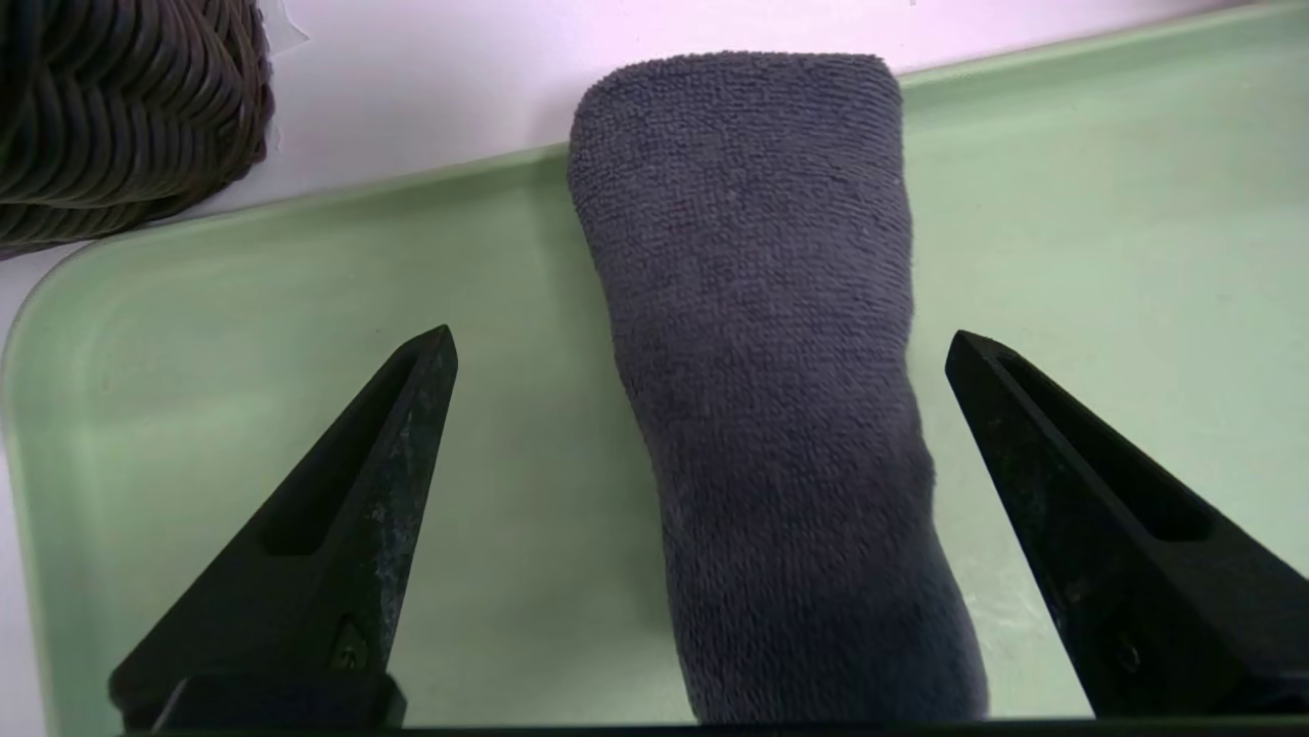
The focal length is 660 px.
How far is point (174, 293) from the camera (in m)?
0.16
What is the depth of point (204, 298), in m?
0.16
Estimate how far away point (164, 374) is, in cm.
16.0
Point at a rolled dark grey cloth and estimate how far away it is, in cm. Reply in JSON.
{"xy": [762, 389], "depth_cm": 10.7}
